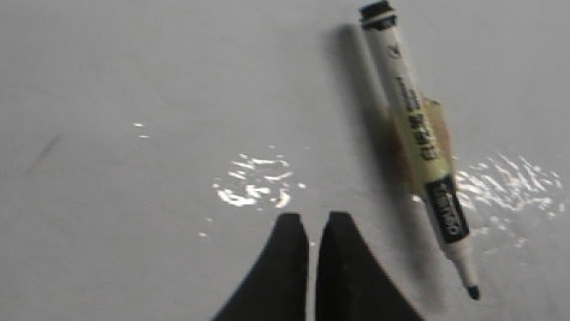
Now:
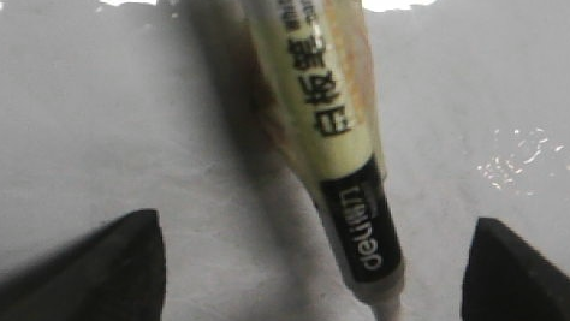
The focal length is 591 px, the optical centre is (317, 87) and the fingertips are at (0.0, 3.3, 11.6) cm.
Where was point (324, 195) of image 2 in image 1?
[426, 191]
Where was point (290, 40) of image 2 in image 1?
[408, 115]
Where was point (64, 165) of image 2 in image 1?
[312, 176]
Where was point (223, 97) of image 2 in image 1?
[378, 153]
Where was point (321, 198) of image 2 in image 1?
[425, 194]
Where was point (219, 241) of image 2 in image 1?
[376, 228]
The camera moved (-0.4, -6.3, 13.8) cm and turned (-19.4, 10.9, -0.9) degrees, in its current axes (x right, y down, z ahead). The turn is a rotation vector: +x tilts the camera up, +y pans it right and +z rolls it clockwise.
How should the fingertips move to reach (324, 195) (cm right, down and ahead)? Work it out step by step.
Same point in image 1: (426, 191)
Lens distortion: small
With the camera's turn undone = (426, 191) rotated by (19.4, -10.9, 0.9) degrees = (311, -11)
Shift in y = -11 - 195 = -206 px
Pixels from centre = -11 - 87 = -98 px
Depth = (focal length * move down - pixels from centre * move ahead) / shift = (591 * (-6.3) - (-98) * 13.8) / (-206) = (-3723.3 - (-1352.4)) / (-206) = -2370.9 / (-206) = 11.5 cm
Right of the camera = (x - centre x) * depth / focal length = (324 - 317) * 11.5 / 591 = 0.1 cm
Down from the camera = (y - centre y) * depth / focal length = (195 - 87) * 11.5 / 591 = 2.1 cm
Offset = (right, down, depth) - fingertips = (0.1, 2.1, 11.5) - (0.0, 3.3, 11.6) = (0.1, -1.2, -0.1) cm
Between the fingers? maybe
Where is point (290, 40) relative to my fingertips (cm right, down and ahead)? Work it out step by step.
Same point in image 1: (408, 115)
Lens distortion: small
With the camera's turn undone = (408, 115) rotated by (19.4, -10.9, 0.9) degrees = (296, -89)
Shift in y = -89 - 40 = -129 px
Pixels from centre = -89 - 87 = -176 px
Depth = (focal length * move down - pixels from centre * move ahead) / shift = (591 * (-6.3) - (-176) * 13.8) / (-129) = (-3723.3 - (-2428.8)) / (-129) = -1294.5 / (-129) = 10.0 cm
Right of the camera = (x - centre x) * depth / focal length = (290 - 317) * 10.0 / 591 = -0.5 cm
Down from the camera = (y - centre y) * depth / focal length = (40 - 87) * 10.0 / 591 = -0.8 cm
Offset = (right, down, depth) - fingertips = (-0.5, -0.8, 10.0) - (0.0, 3.3, 11.6) = (-0.5, -4.1, -1.6) cm
Between the fingers? no
